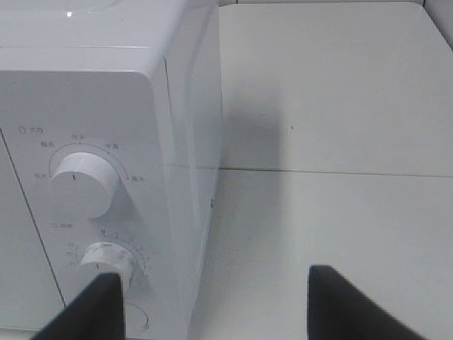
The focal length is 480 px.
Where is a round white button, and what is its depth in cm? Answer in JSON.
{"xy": [85, 182], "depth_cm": 26.4}
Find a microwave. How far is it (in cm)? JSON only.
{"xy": [63, 123], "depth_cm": 26.1}
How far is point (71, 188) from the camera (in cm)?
26.8
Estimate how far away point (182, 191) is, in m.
0.330
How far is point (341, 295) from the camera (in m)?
0.099
